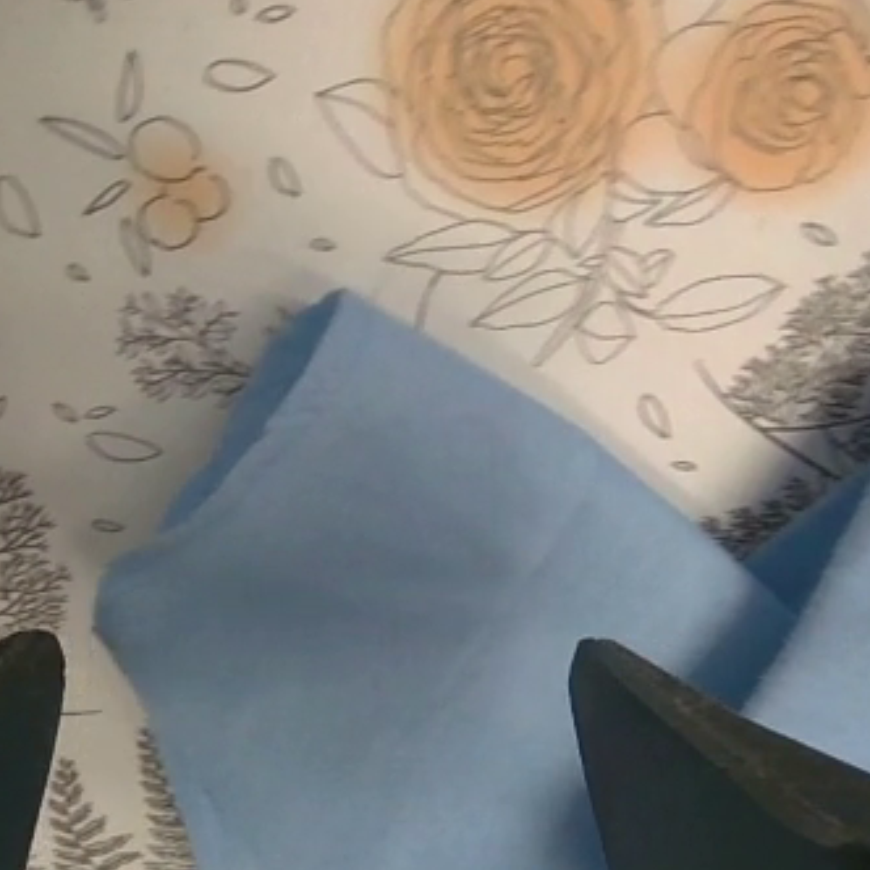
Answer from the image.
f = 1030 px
Quick sanity check: is the blue cloth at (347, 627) closer than 0.4 in to the end effector tips?
No

